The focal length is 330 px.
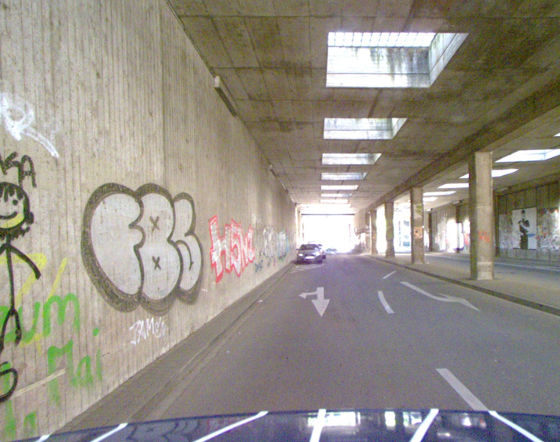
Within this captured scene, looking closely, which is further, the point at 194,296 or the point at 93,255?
the point at 194,296

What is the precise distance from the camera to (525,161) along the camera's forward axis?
13.7 meters

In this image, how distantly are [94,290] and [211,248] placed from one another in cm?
333

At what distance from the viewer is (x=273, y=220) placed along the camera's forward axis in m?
15.6

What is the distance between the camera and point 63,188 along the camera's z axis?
3077 millimetres

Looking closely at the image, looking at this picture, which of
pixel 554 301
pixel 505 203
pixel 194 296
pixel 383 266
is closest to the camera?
pixel 194 296

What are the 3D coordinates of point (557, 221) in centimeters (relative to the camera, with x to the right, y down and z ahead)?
(1571, 1, 1684)

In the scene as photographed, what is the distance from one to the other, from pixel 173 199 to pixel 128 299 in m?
1.69

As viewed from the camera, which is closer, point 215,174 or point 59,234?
point 59,234

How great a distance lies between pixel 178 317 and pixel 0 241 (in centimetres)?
292

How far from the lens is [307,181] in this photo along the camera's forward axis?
1875 cm

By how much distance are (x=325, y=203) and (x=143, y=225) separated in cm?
2631

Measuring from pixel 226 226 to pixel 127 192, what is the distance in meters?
3.88

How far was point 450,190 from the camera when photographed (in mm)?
21839

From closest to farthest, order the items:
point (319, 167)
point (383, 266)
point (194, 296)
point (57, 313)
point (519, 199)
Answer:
point (57, 313) < point (194, 296) < point (319, 167) < point (383, 266) < point (519, 199)

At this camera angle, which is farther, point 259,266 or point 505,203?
point 505,203

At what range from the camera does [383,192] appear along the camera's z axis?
2221 centimetres

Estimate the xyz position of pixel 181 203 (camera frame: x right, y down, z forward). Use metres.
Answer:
(-1.46, -0.25, 5.41)

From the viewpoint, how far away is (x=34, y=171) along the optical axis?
9.22ft

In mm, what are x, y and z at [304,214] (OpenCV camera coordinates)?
(3639, -844, 45401)

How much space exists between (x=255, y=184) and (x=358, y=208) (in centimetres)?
2468

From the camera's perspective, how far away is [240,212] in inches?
364

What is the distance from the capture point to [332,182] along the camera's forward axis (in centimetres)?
1858
